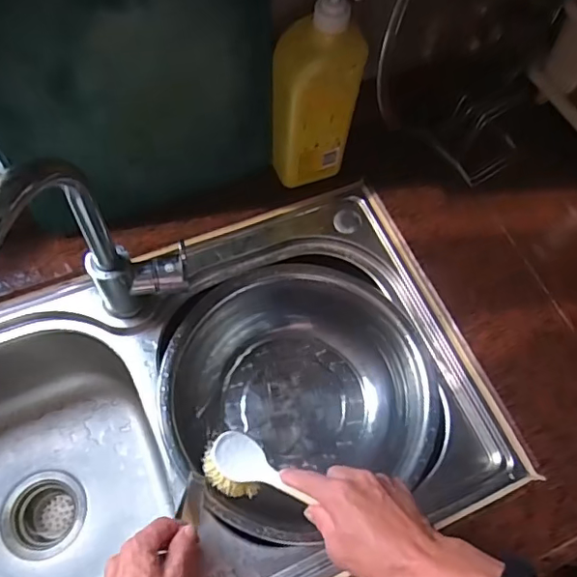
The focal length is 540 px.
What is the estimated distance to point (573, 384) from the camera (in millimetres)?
629

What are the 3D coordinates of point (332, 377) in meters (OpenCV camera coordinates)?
(0.060, 0.119, 0.723)

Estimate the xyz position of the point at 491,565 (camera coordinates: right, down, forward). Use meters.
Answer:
(0.150, 0.205, 0.398)

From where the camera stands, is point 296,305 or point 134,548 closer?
point 134,548

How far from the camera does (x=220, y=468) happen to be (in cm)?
55.1

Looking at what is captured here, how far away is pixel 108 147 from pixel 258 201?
8.86 inches

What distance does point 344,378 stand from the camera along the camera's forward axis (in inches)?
28.32

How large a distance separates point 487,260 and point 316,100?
1.006 feet

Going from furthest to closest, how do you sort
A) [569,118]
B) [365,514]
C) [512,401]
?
1. [569,118]
2. [512,401]
3. [365,514]

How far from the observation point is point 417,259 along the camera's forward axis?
69.1 centimetres

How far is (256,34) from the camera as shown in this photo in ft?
1.780

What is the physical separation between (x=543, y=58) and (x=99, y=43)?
607 mm

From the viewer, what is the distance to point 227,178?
695 mm

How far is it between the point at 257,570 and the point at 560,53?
75.4 centimetres

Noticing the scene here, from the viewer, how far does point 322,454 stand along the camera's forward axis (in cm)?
67.6

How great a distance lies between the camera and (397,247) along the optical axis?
27.55 inches

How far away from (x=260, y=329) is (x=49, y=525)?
41.6cm

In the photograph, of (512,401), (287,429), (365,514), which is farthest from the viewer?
(287,429)

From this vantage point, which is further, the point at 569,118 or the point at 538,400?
the point at 569,118

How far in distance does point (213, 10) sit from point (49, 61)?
0.511 feet

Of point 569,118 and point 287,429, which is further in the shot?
point 569,118

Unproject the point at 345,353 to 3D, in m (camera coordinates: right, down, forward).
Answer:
(0.077, 0.087, 0.724)

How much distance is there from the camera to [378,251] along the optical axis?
2.315ft
